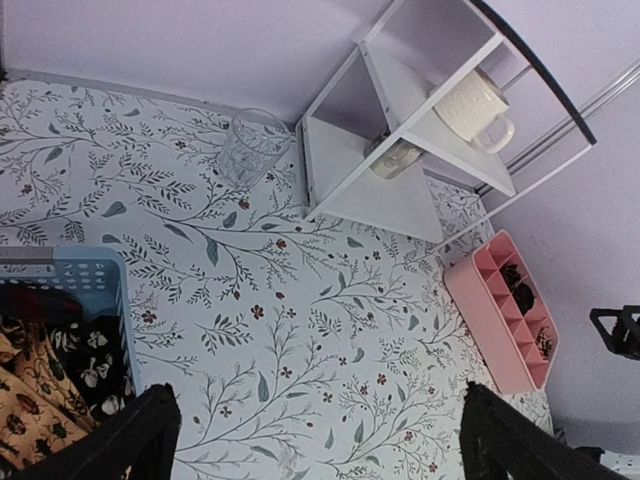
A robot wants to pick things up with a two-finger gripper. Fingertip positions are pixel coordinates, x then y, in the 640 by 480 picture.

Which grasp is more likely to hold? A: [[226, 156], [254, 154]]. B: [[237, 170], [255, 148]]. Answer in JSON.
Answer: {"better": "B", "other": "slips"}

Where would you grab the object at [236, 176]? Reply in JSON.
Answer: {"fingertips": [[218, 148], [279, 167]]}

